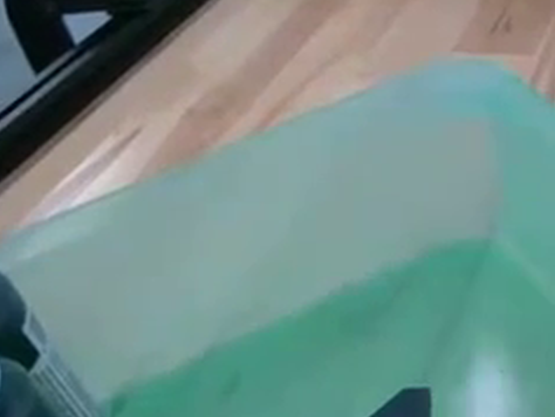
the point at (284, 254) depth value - 264 millimeters
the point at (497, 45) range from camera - 385 millimeters
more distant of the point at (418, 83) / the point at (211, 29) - the point at (211, 29)
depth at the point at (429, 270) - 270 millimeters
